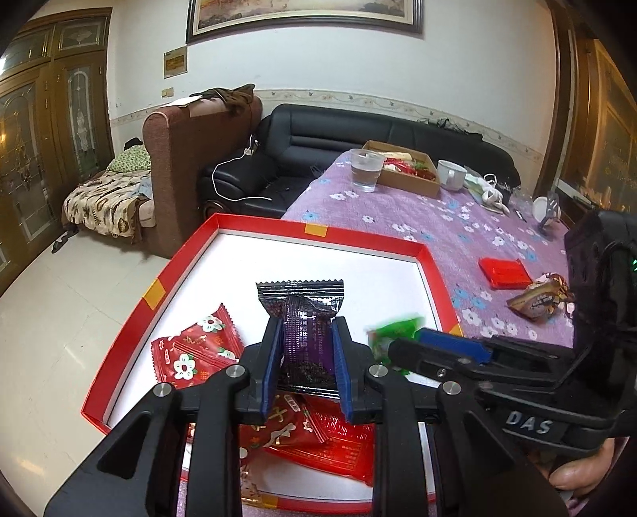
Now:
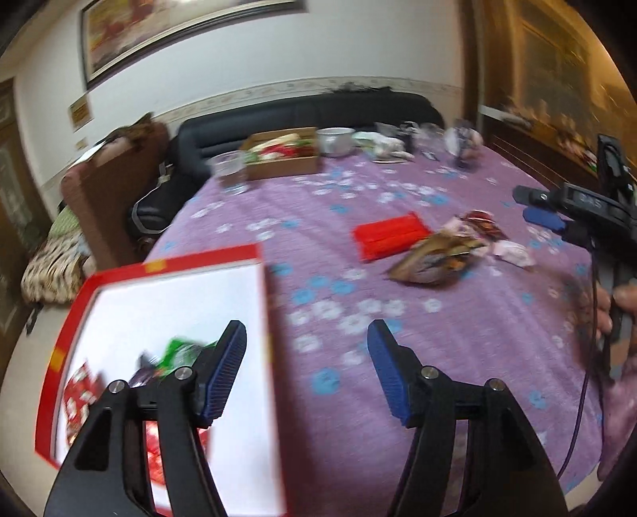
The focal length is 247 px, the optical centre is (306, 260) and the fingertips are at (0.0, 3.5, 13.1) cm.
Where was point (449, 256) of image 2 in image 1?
[552, 300]
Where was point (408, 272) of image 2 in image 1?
[524, 305]
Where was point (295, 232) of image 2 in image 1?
[434, 245]
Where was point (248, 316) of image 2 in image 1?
[417, 307]
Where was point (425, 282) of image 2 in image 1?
[530, 316]
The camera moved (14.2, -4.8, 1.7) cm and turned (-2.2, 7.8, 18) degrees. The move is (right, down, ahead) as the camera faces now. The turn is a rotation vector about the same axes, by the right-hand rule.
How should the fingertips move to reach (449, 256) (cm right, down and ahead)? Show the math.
Same point in image 1: (552, 300)
Lens distortion: too large to triangulate
Depth ≈ 21.5 cm
Right of the camera ≈ 14.3 cm
Down from the camera ≈ -0.5 cm
Offset = (right, down, depth) - fingertips = (14.3, -0.5, 21.5) - (0.0, 3.5, 13.1) = (14.3, -4.0, 8.4) cm
Between the fingers? no
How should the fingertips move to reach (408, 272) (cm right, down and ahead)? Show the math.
Same point in image 1: (524, 305)
Lens distortion: too large to triangulate
Depth ≈ 22.9 cm
Right of the camera ≈ 10.1 cm
Down from the camera ≈ 1.2 cm
Offset = (right, down, depth) - fingertips = (10.1, 1.2, 22.9) - (0.0, 3.5, 13.1) = (10.1, -2.3, 9.8) cm
Between the fingers? no
